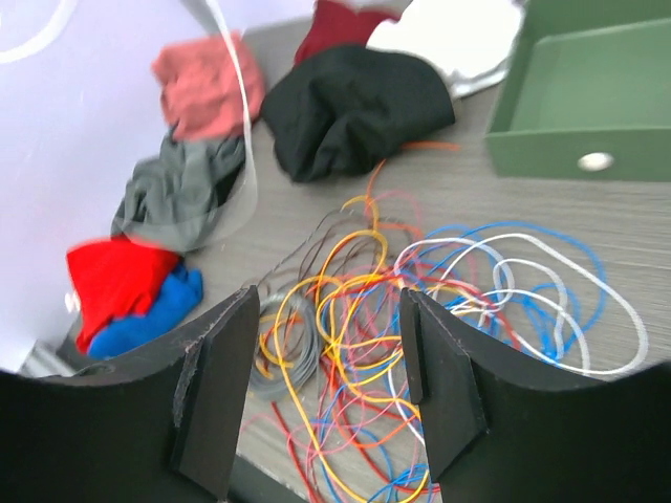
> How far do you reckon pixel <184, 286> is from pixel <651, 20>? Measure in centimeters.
It comes to 61.5 cm.
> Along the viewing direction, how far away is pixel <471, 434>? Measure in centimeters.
The depth is 7.5 cm.
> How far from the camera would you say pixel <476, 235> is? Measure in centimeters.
It's 41.2 cm away.
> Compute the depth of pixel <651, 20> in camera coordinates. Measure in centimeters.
It's about 41.6 cm away.
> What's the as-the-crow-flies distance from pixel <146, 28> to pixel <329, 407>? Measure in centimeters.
About 78.0 cm, straight-line.
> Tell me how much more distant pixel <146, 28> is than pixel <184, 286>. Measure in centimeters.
22.6 cm farther.
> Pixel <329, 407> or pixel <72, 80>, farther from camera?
My answer is pixel <72, 80>.
